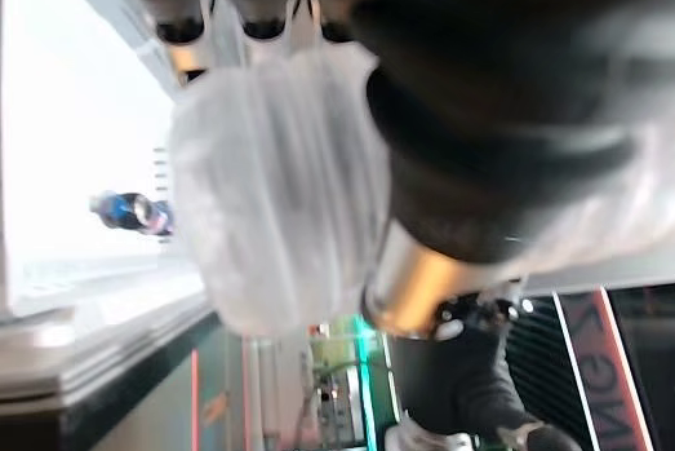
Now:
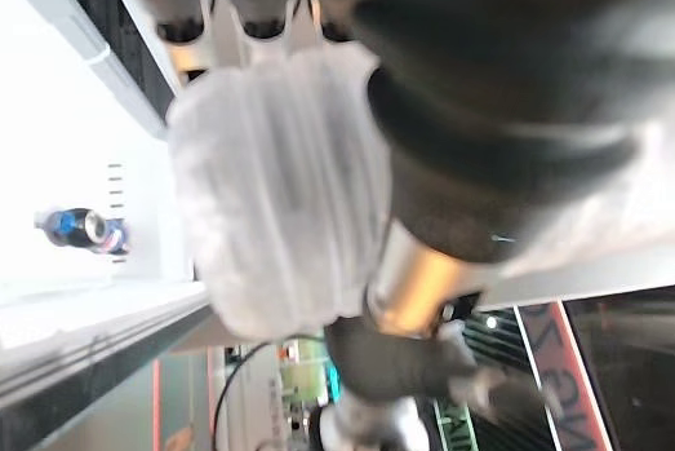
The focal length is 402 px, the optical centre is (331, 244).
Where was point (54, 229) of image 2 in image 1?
[108, 213]
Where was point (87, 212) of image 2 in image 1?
[136, 196]
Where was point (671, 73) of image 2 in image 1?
on the gripper
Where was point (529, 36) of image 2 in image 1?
on the gripper
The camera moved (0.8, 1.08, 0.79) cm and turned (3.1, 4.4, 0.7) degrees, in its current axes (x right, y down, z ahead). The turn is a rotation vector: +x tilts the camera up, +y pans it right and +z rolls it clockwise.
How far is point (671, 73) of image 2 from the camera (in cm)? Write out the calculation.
Match in image 1: it moves with the camera, so can't triangulate
Depth ≈ 6.3 cm
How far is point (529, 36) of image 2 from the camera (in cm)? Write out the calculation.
Match in image 1: it moves with the camera, so can't triangulate
Depth ≈ 5.8 cm
